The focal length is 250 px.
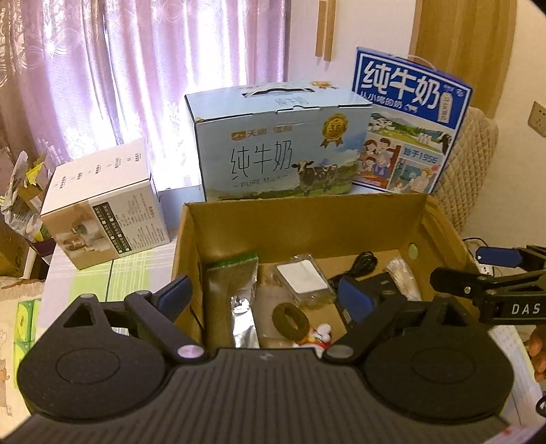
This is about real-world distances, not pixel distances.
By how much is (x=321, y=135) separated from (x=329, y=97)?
63 millimetres

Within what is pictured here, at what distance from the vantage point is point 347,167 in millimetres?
418

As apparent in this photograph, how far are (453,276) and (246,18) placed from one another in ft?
3.943

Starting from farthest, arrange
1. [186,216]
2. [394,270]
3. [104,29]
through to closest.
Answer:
[104,29]
[394,270]
[186,216]

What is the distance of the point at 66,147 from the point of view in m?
1.007

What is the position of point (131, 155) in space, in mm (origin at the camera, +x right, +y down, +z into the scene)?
(-203, -93, 337)

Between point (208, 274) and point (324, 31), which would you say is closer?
point (208, 274)

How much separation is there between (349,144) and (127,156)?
34.8 centimetres

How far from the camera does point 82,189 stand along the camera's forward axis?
0.928 feet

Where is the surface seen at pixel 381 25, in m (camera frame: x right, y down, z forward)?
(0.273, -0.456, 0.430)

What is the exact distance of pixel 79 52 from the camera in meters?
0.731

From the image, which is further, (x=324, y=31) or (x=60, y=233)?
(x=324, y=31)

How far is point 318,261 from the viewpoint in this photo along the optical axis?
0.375m

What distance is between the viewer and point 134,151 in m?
0.345

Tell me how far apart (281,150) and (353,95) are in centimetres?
16.1

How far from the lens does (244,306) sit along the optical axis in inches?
10.37

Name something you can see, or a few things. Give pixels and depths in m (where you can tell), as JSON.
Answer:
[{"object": "white printed box", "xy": [102, 205], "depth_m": 0.288}, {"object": "pale blue milk carton case", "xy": [280, 143], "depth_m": 0.334}, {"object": "green-topped silver foil pouch", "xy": [235, 297], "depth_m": 0.273}, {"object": "dark olive braided ring", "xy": [290, 318]}, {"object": "open brown cardboard box", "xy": [300, 232], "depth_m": 0.330}]

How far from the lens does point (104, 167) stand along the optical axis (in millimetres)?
317
